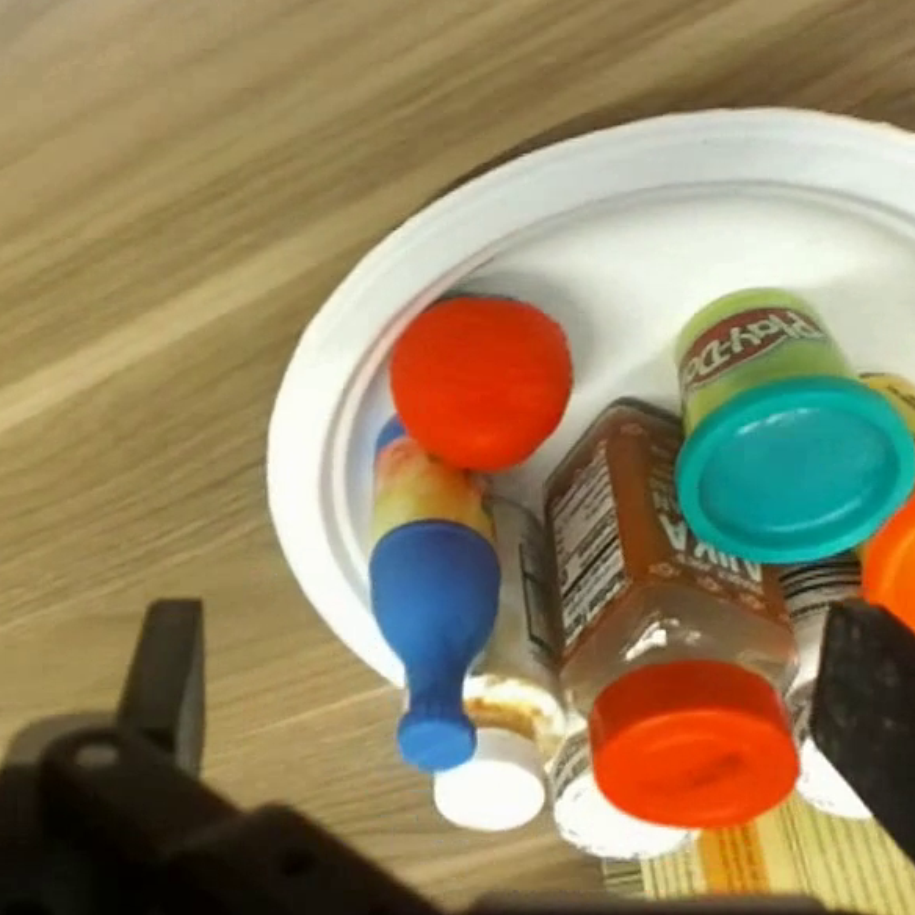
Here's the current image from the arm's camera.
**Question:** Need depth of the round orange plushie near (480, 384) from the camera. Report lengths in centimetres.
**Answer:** It's 27.0cm away.

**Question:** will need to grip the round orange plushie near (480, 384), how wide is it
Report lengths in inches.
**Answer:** 1.7in, roughly.

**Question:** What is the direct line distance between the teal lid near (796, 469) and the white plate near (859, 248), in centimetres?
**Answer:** It's about 6.5cm.

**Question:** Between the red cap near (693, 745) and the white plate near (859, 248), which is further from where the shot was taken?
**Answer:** It's the white plate.

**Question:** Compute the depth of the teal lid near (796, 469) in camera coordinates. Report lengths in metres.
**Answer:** 0.250m, roughly.

